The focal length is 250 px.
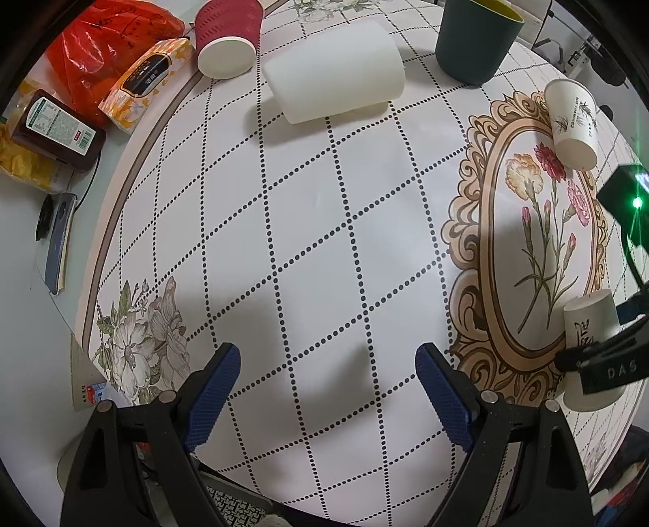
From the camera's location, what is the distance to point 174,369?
0.885 ft

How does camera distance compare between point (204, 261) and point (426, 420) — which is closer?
point (426, 420)

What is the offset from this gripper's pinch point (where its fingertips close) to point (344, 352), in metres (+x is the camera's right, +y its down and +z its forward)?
(0.019, 0.046, 0.121)

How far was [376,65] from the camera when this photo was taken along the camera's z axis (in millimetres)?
187

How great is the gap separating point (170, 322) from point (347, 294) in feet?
0.75

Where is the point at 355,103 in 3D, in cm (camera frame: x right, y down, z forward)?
(3.3, -19.6, 23.5)

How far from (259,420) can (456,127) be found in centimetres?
45.0

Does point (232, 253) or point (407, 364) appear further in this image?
point (232, 253)

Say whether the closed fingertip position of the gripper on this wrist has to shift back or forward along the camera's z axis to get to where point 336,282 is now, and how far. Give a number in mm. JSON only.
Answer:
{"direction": "forward", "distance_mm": 128}

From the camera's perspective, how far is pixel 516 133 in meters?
0.25

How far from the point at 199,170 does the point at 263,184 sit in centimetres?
10.7

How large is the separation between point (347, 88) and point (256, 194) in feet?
0.53

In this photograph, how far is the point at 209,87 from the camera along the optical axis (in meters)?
0.30

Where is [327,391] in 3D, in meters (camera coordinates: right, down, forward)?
(0.000, 0.127, 0.249)

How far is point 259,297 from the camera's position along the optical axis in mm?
265

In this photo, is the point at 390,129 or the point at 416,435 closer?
the point at 416,435

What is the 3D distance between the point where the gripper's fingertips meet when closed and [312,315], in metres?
0.13

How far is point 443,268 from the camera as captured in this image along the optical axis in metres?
0.25

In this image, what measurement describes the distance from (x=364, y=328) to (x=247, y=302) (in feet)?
0.43

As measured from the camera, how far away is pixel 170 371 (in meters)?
0.27

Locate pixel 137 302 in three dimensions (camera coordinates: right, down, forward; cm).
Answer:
(-27.4, 4.0, 28.2)

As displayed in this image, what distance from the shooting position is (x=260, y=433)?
25.2 centimetres

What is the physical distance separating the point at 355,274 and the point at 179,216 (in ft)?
0.80

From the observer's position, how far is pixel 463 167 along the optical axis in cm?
25.5

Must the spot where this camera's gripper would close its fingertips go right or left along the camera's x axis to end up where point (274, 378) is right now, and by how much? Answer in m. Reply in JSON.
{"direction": "left", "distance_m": 0.058}
